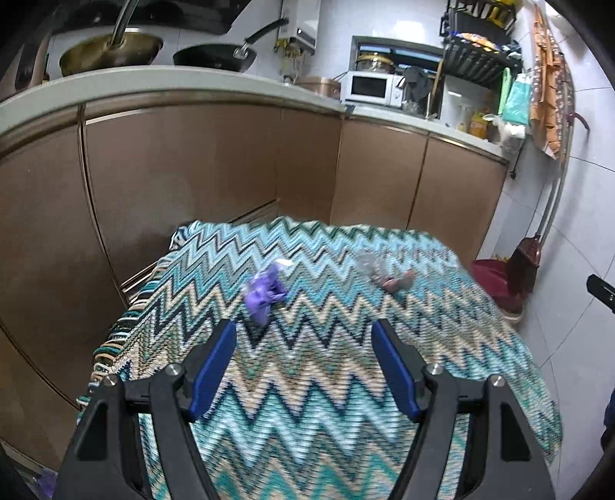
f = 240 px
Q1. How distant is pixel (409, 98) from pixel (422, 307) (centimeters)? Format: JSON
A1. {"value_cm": 151.6}

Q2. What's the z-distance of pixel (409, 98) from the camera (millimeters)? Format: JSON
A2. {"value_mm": 1182}

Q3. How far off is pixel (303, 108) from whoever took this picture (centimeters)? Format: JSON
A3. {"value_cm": 71.5}

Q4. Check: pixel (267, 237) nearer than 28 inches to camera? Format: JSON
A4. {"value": true}

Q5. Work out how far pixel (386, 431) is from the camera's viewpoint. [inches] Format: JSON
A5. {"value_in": 6.8}

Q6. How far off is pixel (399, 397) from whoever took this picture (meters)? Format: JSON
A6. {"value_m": 0.070}

